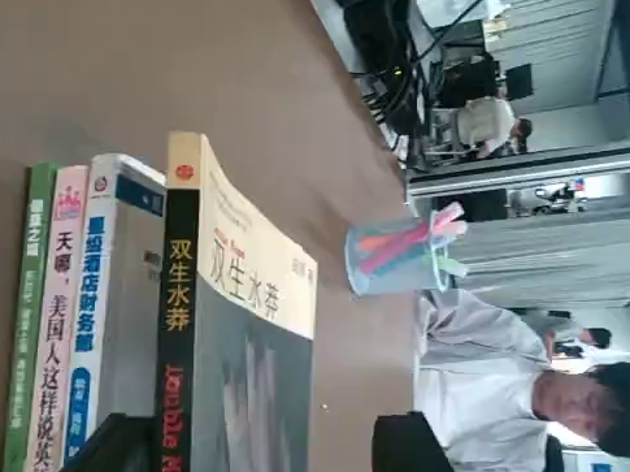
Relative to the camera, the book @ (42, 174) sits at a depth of 0.2 m.
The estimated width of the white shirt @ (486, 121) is 0.5 m.
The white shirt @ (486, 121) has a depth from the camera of 4.8 m.
